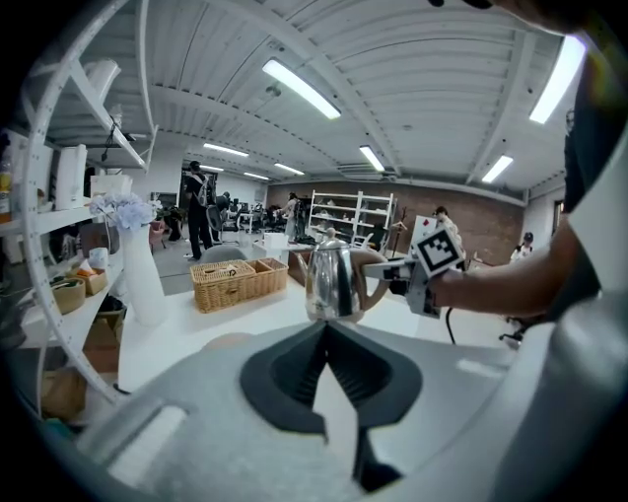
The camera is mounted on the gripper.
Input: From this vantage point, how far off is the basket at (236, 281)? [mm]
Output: approximately 402 millimetres
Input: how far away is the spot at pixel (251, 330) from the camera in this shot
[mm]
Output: approximately 334 millimetres
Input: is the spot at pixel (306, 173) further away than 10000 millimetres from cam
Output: nope
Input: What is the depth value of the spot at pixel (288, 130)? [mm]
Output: approximately 2813 millimetres
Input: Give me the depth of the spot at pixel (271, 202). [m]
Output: approximately 5.702 metres
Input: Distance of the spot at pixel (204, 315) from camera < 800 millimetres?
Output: yep
